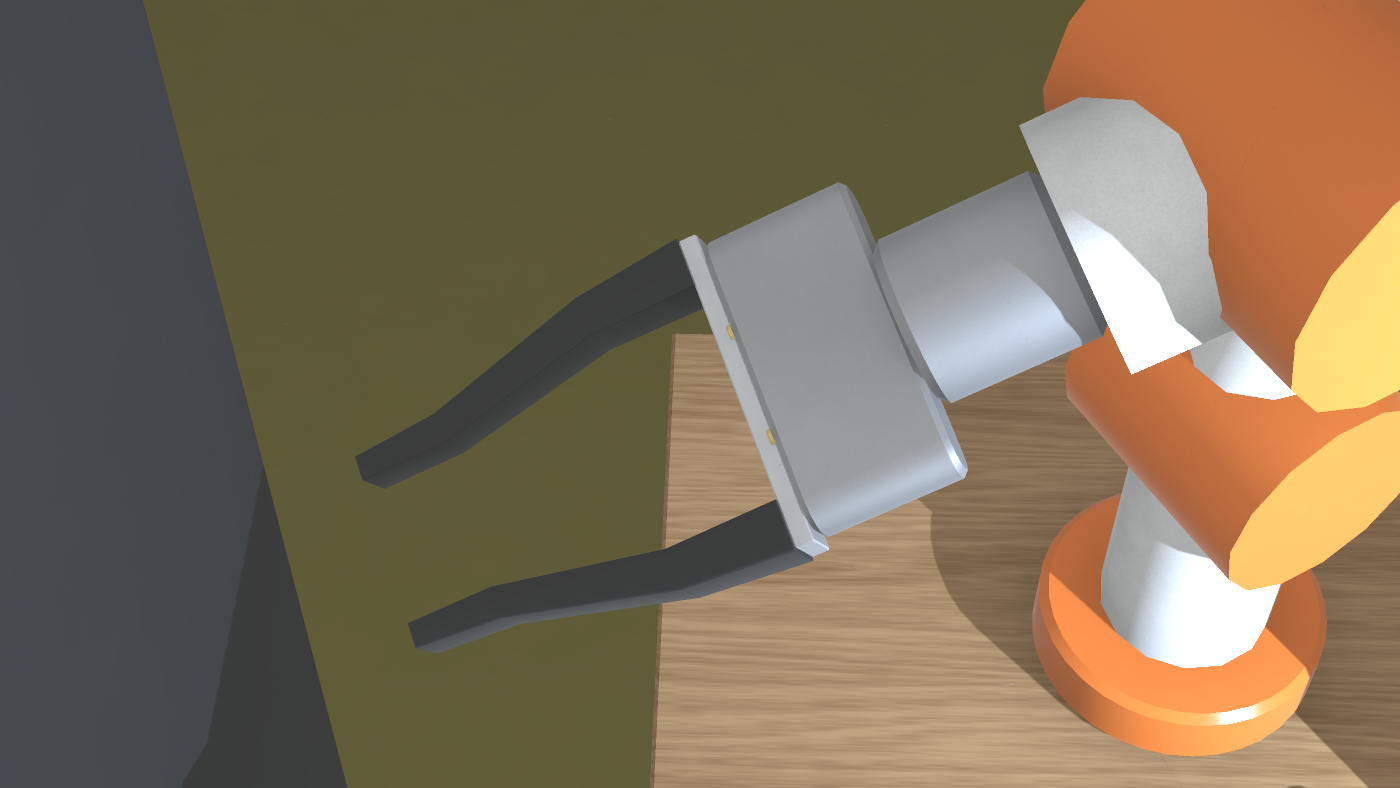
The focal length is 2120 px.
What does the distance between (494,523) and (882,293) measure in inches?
52.26

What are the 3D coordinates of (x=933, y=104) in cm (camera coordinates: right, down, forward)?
(24.8, -30.8, 225.3)

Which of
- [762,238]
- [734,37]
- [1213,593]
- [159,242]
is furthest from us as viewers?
[734,37]

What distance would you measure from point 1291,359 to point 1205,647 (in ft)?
1.40

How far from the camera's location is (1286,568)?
879 millimetres

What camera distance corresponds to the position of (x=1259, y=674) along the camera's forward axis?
0.96m

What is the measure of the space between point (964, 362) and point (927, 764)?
42.4cm

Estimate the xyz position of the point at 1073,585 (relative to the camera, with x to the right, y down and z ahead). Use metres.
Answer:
(0.175, 0.090, 0.995)

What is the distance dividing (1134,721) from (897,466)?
0.41m

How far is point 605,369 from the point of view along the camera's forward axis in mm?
2019

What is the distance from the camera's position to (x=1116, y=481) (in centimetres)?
107.8

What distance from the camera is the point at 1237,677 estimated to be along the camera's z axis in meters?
0.96

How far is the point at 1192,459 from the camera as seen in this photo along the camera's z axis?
2.766 ft

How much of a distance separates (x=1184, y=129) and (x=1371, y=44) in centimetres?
5.1

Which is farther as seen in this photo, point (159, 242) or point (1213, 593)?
point (159, 242)

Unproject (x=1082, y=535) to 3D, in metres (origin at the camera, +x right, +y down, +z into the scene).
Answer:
(0.183, 0.068, 1.014)

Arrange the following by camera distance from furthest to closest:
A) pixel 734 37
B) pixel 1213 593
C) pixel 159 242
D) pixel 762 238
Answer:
pixel 734 37, pixel 159 242, pixel 1213 593, pixel 762 238

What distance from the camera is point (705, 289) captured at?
62.5 centimetres

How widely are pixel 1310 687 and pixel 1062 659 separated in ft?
0.41

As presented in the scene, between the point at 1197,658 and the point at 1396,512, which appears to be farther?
the point at 1396,512

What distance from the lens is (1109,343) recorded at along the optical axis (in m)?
0.87

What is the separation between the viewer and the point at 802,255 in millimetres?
615
